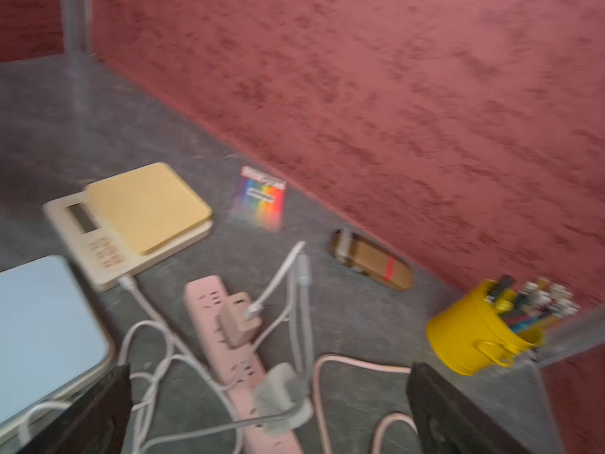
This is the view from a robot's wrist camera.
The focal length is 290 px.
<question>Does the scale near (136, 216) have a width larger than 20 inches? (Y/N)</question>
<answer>N</answer>
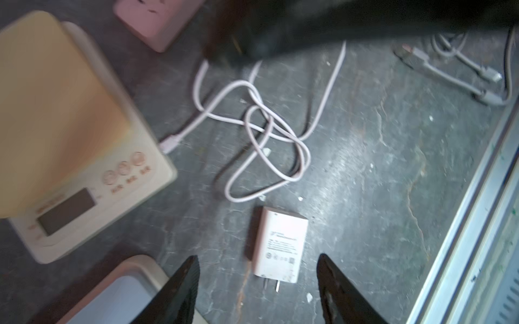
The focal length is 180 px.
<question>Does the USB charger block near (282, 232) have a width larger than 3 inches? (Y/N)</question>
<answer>N</answer>
